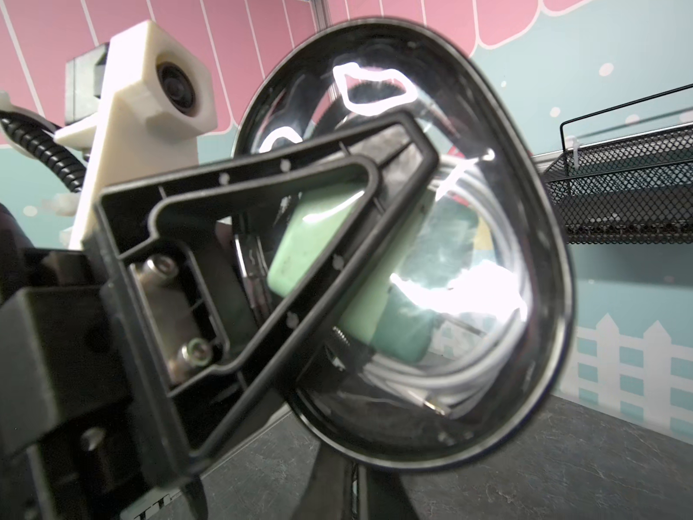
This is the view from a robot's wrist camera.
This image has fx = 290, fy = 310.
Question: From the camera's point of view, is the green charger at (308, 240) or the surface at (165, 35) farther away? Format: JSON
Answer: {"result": "surface at (165, 35)"}

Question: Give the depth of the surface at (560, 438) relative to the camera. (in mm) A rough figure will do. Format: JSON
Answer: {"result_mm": 484}

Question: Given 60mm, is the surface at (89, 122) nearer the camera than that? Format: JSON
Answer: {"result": false}

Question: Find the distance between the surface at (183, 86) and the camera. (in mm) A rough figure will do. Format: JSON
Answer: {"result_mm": 117}

